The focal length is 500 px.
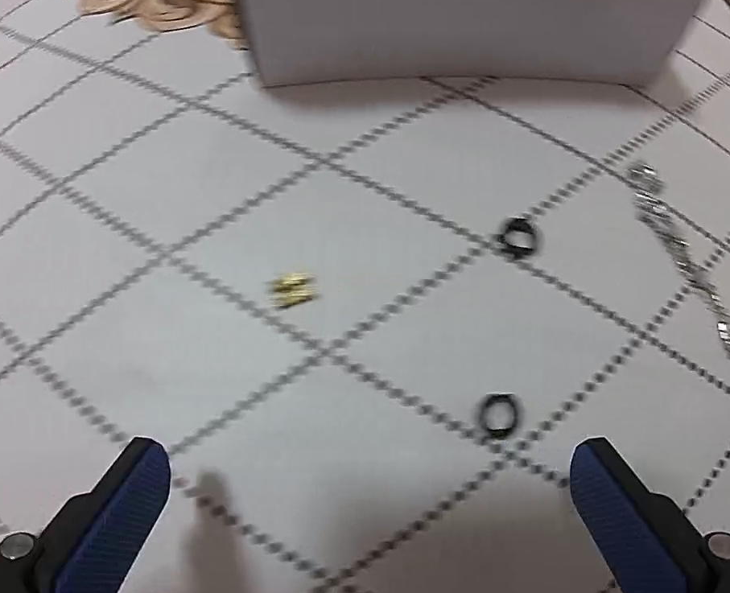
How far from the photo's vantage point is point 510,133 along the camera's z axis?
0.18 meters

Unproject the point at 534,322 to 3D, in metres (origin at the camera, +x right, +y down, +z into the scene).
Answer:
(0.054, 0.008, 0.152)

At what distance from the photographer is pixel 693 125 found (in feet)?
0.61

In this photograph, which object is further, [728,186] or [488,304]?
[728,186]

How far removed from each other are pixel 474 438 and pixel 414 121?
116 millimetres

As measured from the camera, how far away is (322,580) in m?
0.12

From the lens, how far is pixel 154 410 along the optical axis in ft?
0.46

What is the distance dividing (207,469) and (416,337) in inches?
2.94

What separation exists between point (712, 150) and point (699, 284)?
0.08 m

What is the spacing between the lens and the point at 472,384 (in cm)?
14.5

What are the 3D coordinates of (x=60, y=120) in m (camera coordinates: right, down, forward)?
(-0.135, -0.078, 0.179)

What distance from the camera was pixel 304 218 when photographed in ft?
0.54

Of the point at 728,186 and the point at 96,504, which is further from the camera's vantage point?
the point at 728,186

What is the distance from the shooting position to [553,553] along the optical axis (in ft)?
0.42

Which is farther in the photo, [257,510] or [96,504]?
[257,510]

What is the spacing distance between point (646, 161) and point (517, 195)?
6.7cm

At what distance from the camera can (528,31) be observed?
0.536ft

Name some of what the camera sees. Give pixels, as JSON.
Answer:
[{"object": "black ring", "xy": [501, 414]}]
